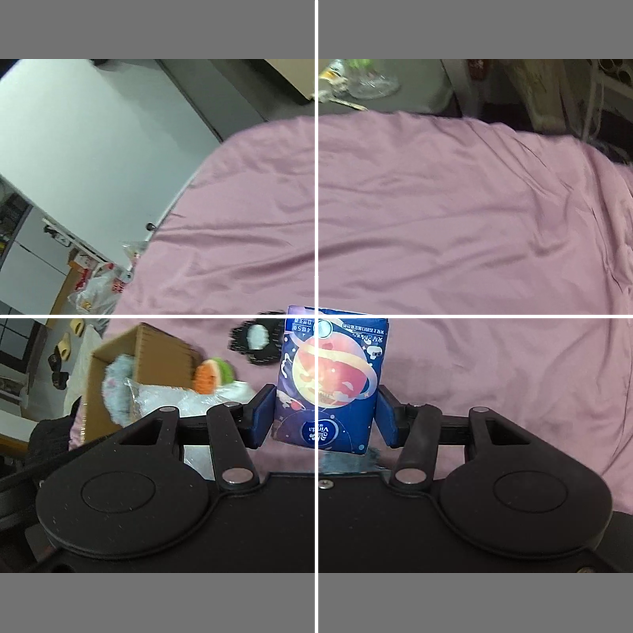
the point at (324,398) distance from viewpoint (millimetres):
126
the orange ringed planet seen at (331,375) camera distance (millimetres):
127
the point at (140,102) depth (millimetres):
937
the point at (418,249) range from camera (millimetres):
288
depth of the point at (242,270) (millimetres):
370
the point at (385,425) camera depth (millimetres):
107
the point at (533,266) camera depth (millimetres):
239
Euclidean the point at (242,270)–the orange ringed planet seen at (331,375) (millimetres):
281
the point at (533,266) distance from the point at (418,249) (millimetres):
125
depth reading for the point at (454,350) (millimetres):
237
